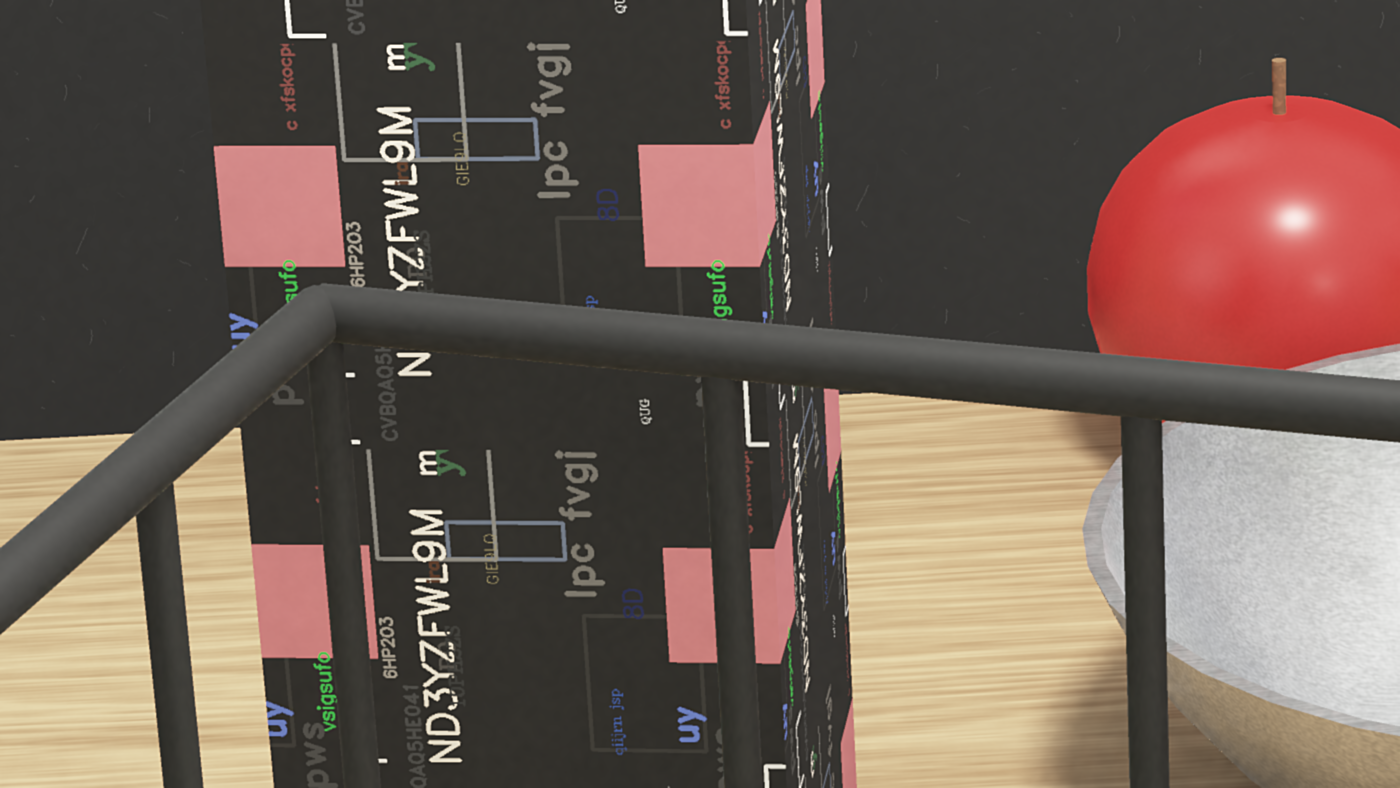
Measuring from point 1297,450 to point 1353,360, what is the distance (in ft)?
0.064

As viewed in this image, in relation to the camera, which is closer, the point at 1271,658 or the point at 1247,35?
the point at 1271,658

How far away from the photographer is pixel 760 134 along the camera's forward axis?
0.668 meters

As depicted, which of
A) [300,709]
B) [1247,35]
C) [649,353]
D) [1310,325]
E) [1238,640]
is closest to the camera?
[649,353]

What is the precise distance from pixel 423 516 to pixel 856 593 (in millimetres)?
254

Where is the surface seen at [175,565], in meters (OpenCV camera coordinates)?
(-0.059, 0.019, 0.585)

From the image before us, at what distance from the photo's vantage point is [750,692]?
619 mm

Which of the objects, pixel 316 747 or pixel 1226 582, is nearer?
pixel 316 747

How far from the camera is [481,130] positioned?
0.666 meters

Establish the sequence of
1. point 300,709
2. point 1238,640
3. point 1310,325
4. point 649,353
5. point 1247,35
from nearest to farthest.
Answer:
point 649,353 → point 300,709 → point 1238,640 → point 1310,325 → point 1247,35

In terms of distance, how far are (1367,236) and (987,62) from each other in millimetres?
356

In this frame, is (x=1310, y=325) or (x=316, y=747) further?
(x=1310, y=325)

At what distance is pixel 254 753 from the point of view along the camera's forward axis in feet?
2.907

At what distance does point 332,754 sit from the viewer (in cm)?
70.3

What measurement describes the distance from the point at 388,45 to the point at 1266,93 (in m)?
0.654

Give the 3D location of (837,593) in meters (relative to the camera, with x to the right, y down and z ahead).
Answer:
(0.020, 0.029, 0.750)

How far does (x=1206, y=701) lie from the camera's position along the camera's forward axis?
0.792m

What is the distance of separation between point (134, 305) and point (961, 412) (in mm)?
357

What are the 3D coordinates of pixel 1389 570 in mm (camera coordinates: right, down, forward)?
(117, 30, 888)

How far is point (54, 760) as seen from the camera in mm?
888

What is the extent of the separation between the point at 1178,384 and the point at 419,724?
0.156 m

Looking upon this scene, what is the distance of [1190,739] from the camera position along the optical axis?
872 mm

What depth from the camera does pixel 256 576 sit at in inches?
27.34
